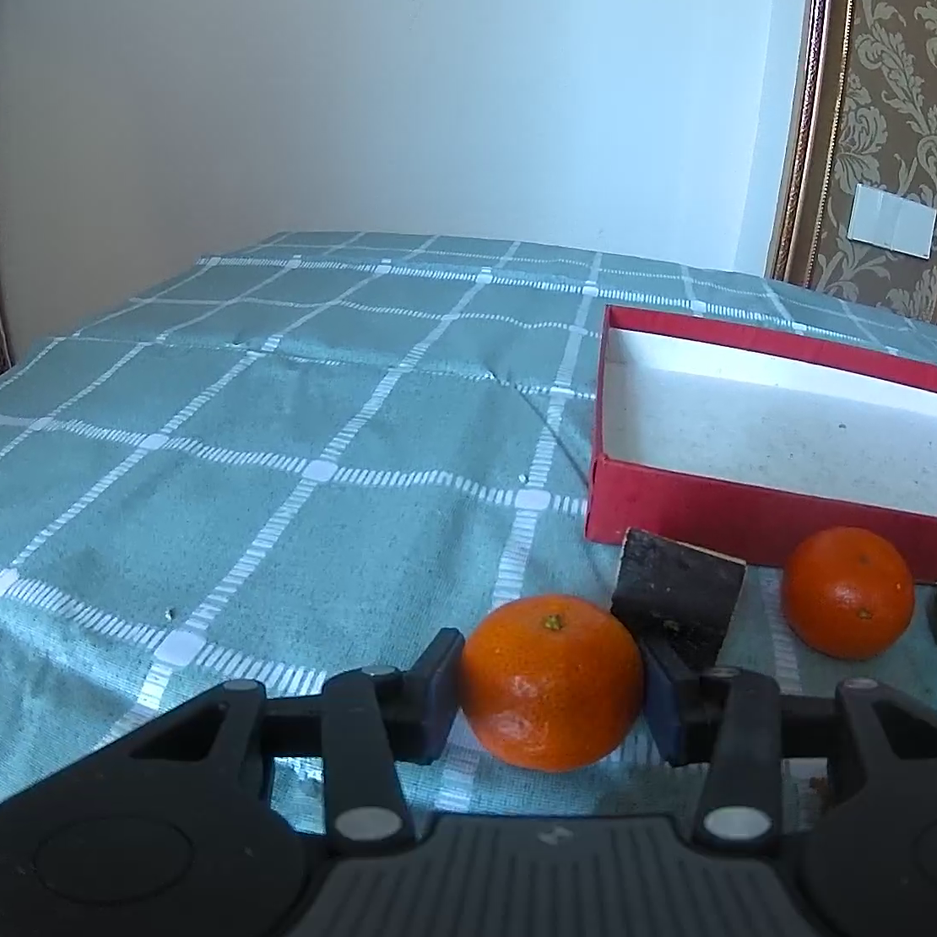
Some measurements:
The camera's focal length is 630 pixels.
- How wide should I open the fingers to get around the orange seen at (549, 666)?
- 0.038 metres
